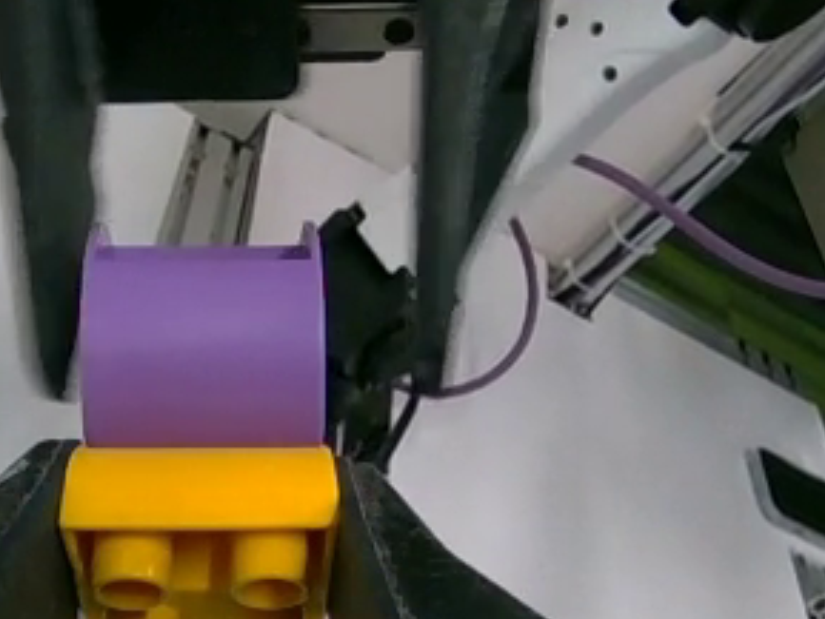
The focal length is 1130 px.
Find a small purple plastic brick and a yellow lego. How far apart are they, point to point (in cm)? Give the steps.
Small purple plastic brick: pixel (201, 343), depth ≈ 14.4 cm
Yellow lego: pixel (201, 546), depth ≈ 13.5 cm
Gap across the image ≈ 2.4 cm
Depth gap = 14.4 − 13.5 = 0.9 cm
Total distance = √(gap across the image² + depth gap²) = √(2.4² + 0.9²) = 2.6 cm
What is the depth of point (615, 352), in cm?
94.9
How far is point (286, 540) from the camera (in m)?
0.129
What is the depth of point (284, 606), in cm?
13.5
